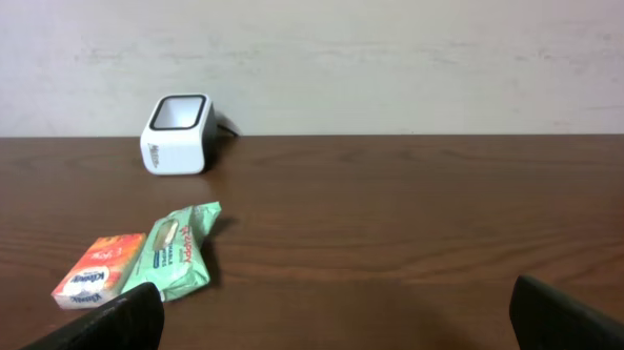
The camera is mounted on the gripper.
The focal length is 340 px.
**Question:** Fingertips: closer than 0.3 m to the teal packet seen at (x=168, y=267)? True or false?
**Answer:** True

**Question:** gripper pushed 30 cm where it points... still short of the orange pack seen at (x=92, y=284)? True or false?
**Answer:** False

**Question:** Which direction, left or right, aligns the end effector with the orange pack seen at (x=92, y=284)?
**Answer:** Left

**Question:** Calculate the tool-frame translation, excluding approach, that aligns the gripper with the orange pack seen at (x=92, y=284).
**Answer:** Left 0.199 m, down 0.118 m

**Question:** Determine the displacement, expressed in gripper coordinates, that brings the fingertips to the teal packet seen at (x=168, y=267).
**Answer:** Left 0.139 m, down 0.111 m, forward 0.162 m

